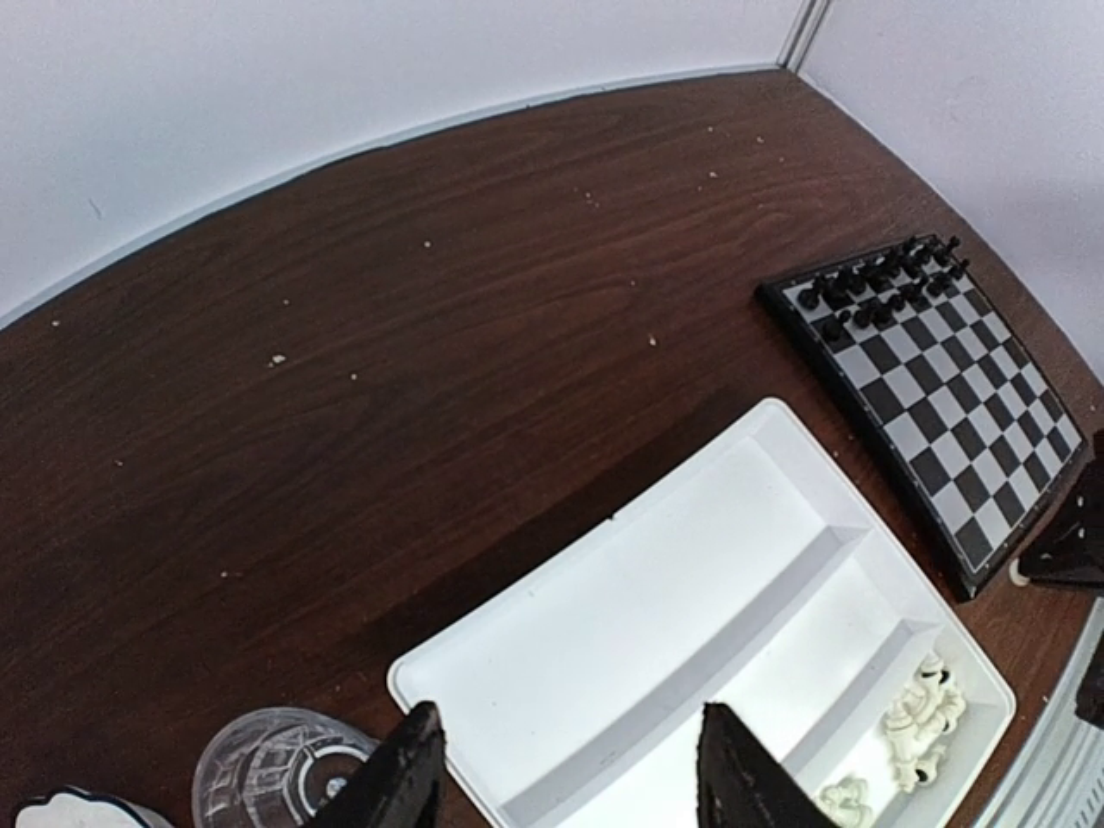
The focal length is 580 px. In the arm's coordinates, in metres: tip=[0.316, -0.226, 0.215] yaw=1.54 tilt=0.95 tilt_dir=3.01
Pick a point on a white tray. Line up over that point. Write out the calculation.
White tray: at (749, 587)
Where the gripper would land: (513, 731)
Offset right in the picture ≈ 0.135 m
Offset up in the picture ≈ 0.080 m
Picture right, in the arm's axes = (cos(yaw), sin(yaw)) = (cos(1.54), sin(1.54)) = (0.031, 1.000)
Picture up, in the arm's axes = (-sin(yaw), cos(yaw)) = (-1.000, 0.031)
Move = offset right × picture right + offset up × picture up = 0.135 × (0.031, 1.000) + 0.080 × (-1.000, 0.031) = (-0.076, 0.137) m
New position = tip + move = (0.316, -0.226) + (-0.076, 0.137) = (0.240, -0.089) m
Distance to move = √((-0.076)² + 0.137²) = 0.157 m
Already lined up (within 0.02 m)? 0.157 ≥ 0.02, so no
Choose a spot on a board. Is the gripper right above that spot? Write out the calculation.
Board: at (934, 380)
Where the gripper would land: (513, 731)
Offset right in the picture ≈ 0.324 m
Offset up in the picture ≈ 0.240 m
Picture right, in the arm's axes = (cos(yaw), sin(yaw)) = (cos(1.54), sin(1.54)) = (0.031, 1.000)
Picture up, in the arm's axes = (-sin(yaw), cos(yaw)) = (-1.000, 0.031)
Move = offset right × picture right + offset up × picture up = 0.324 × (0.031, 1.000) + 0.240 × (-1.000, 0.031) = (-0.230, 0.331) m
New position = tip + move = (0.316, -0.226) + (-0.230, 0.331) = (0.086, 0.105) m
Distance to move = √((-0.230)² + 0.331²) = 0.403 m
Lined up (within 0.02 m)? 0.403 ≥ 0.02, so no
